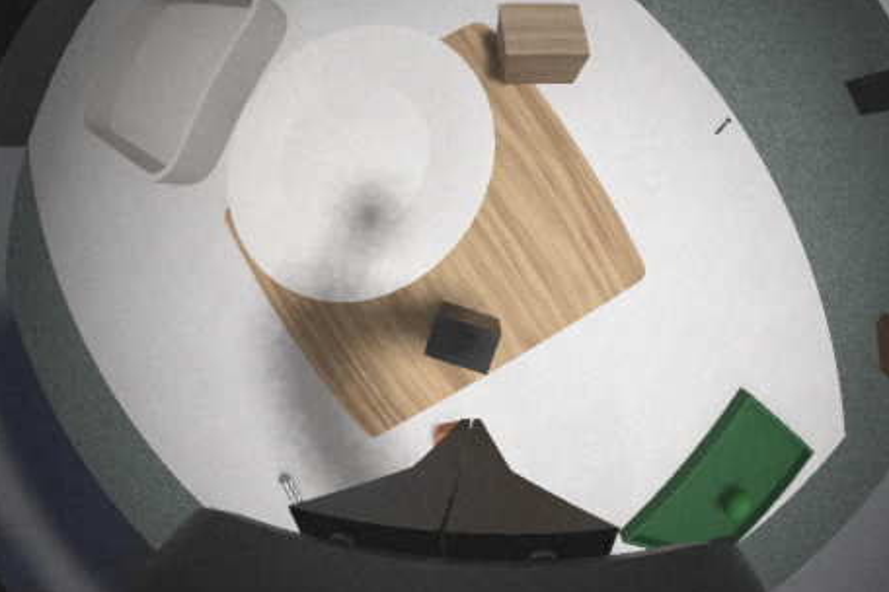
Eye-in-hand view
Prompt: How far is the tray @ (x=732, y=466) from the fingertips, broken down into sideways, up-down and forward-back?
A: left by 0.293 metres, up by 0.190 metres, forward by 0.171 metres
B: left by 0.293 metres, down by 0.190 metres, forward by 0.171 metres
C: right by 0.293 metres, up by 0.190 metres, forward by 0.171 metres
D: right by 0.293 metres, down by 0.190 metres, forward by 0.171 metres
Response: D

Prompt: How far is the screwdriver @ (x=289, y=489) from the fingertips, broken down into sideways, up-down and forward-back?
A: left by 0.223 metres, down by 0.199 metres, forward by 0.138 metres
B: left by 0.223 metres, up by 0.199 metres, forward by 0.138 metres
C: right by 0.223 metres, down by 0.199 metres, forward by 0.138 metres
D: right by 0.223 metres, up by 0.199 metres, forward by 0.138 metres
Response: A

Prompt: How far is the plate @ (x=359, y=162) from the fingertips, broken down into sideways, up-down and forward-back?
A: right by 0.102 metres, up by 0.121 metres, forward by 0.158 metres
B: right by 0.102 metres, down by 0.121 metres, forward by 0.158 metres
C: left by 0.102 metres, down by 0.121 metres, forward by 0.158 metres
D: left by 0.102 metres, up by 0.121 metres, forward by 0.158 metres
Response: D

